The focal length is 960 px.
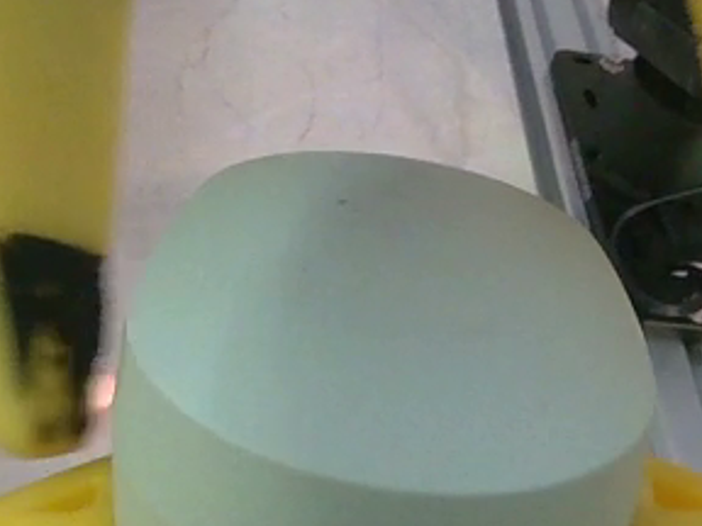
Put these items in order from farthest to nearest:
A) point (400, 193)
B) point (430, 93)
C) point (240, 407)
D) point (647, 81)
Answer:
1. point (430, 93)
2. point (647, 81)
3. point (400, 193)
4. point (240, 407)

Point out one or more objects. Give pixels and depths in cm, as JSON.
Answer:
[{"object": "pale green oval charging case", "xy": [381, 410], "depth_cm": 6.6}]

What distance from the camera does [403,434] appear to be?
6.4 centimetres

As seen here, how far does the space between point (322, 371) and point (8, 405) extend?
31 mm

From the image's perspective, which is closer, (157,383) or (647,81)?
(157,383)

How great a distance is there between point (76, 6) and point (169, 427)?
2.21 inches

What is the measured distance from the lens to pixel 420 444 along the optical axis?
0.06 meters

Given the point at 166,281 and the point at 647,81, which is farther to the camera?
the point at 647,81

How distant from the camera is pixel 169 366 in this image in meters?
0.07

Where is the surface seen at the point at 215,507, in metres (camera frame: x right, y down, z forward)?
(-0.009, 0.016, 0.066)

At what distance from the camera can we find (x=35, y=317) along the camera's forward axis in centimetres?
8.7

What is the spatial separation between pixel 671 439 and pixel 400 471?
35.2 centimetres

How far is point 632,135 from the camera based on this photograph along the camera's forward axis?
451mm

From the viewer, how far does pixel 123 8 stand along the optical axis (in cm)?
12.0

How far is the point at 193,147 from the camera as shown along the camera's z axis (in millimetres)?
446

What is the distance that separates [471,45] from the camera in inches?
21.60

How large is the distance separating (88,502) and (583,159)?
0.43 metres

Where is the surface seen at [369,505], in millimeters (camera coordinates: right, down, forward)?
(1, 15, 62)
